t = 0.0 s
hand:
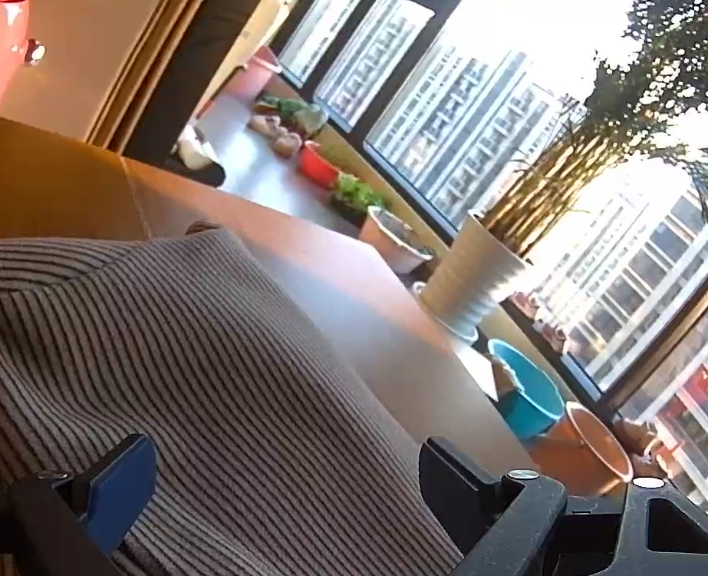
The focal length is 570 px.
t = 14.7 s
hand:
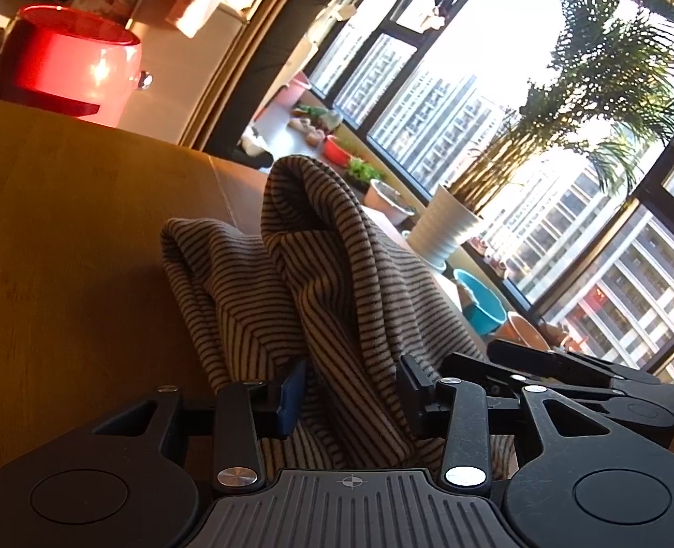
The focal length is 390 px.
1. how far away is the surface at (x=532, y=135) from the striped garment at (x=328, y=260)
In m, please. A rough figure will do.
About 2.0 m.
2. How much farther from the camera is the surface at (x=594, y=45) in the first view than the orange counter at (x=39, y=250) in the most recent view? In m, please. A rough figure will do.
2.1 m.
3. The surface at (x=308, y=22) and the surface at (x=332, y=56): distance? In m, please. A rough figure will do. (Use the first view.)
About 0.5 m.
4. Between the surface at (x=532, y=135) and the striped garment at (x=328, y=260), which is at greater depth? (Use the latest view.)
The surface at (x=532, y=135).
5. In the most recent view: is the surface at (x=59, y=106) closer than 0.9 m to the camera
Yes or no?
Yes.
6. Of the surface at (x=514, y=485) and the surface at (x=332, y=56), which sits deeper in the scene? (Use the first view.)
The surface at (x=332, y=56).
